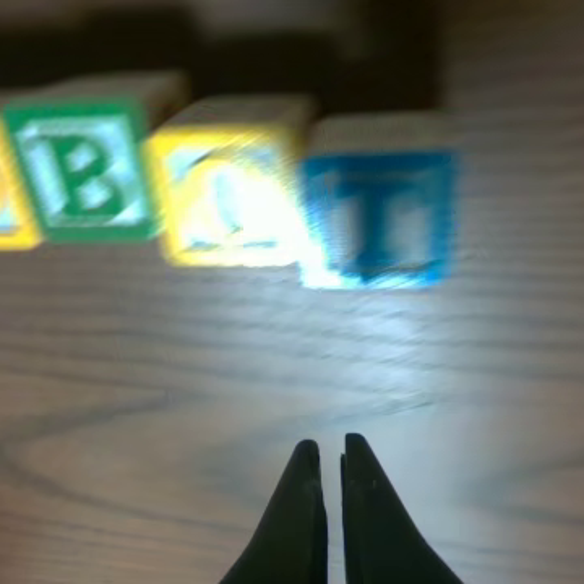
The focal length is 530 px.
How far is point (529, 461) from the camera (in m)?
0.177
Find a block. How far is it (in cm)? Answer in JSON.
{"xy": [226, 151], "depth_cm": 10.4}
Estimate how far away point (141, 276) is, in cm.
15.8
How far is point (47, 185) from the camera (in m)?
0.113
